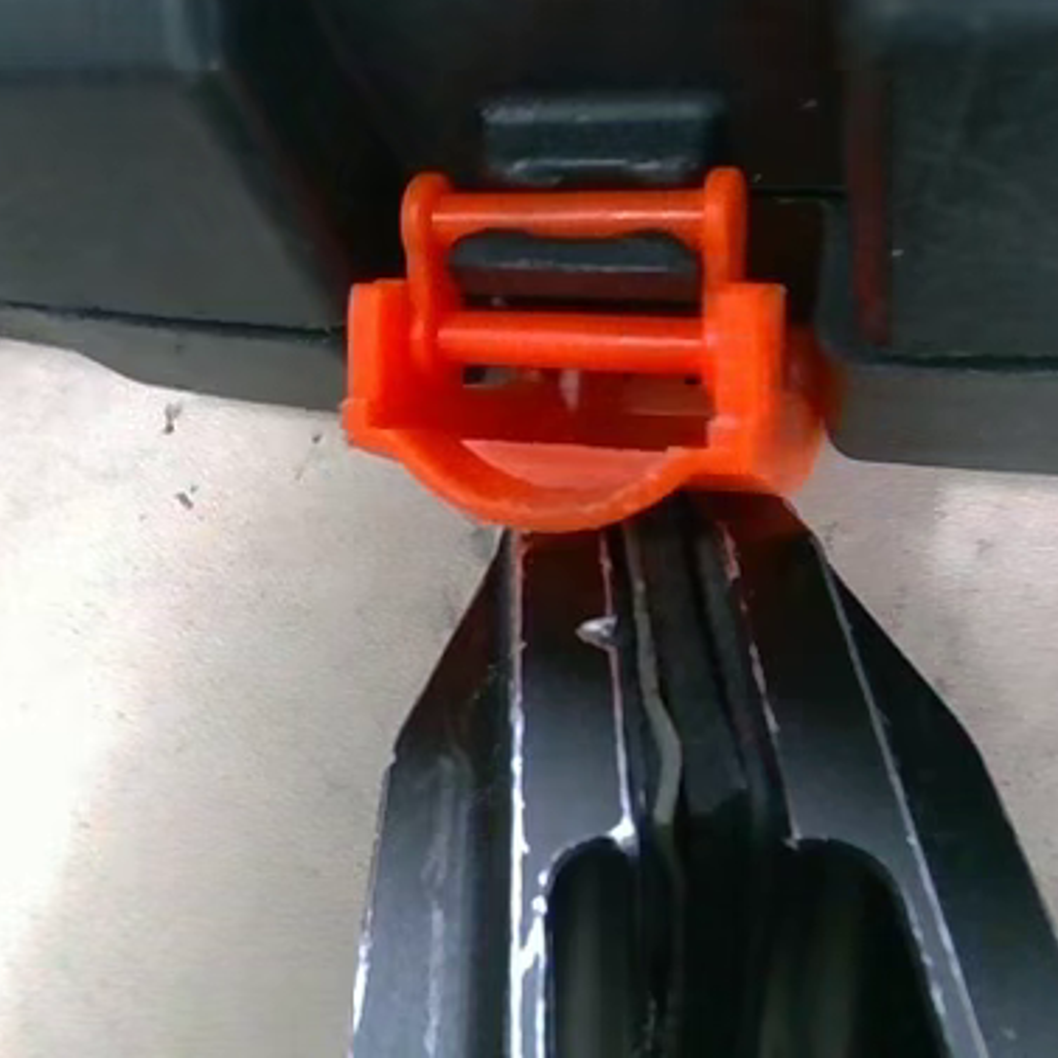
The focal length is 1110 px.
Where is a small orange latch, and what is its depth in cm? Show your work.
Location: (548, 419)
Edge pixels: (348, 355), (811, 346)
Span in pixels = √((811 - 348)² + (355 - 346)²) = 463 px
Real span ≈ 3.2 cm
Distance = focal length · real span / span in pixels = 1110 · 3.2 / 463 = 7.7 cm
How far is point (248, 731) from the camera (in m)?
0.115
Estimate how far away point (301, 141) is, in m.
0.067
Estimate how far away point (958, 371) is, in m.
0.073
